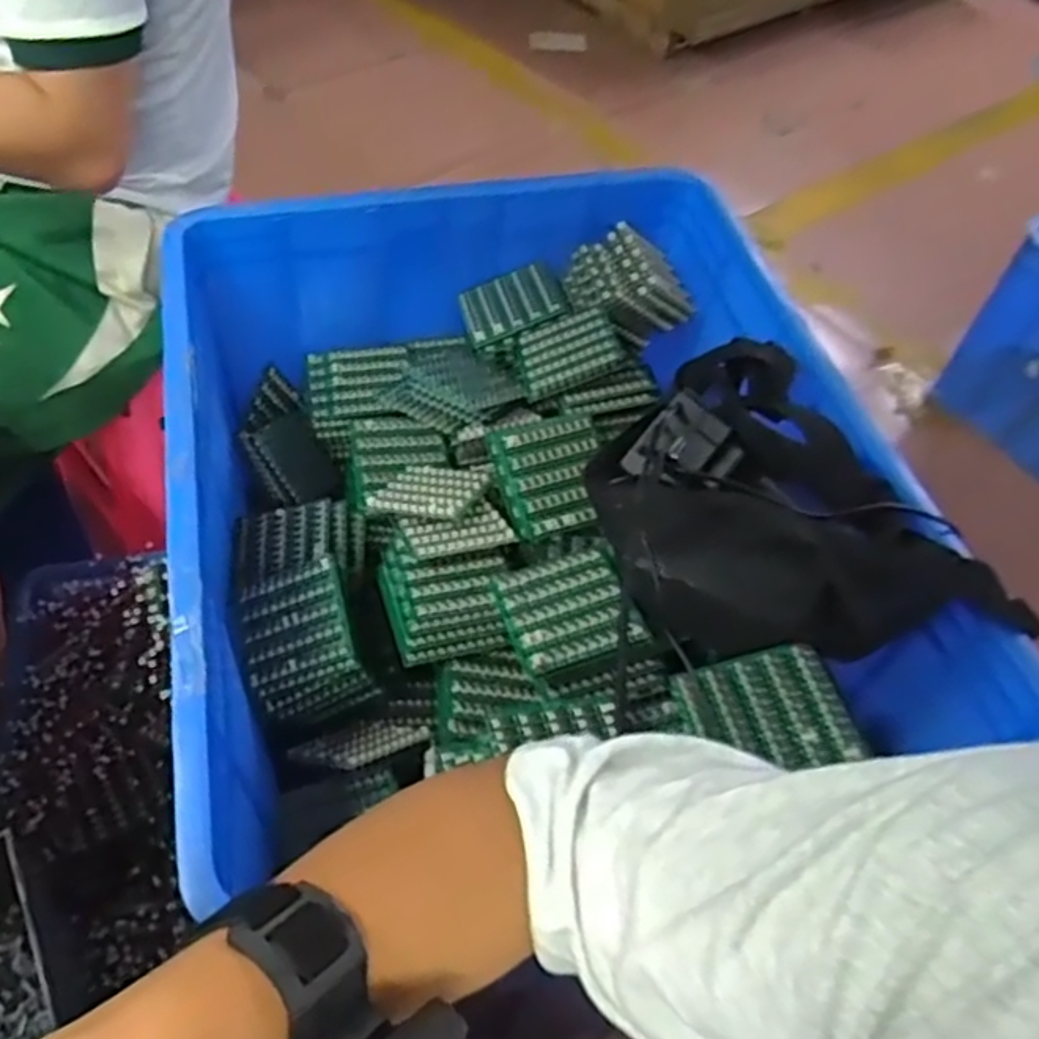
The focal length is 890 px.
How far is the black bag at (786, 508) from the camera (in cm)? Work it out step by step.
Opposite edges: (750, 338), (1038, 638)
Physical size ≈ 26.7 cm
Size in the image = √((1038 - 750)² + (638 - 338)²) = 416 px
Depth = focal length × physical size / size in the image = 890 × 26.7 / 416 = 57.1 cm
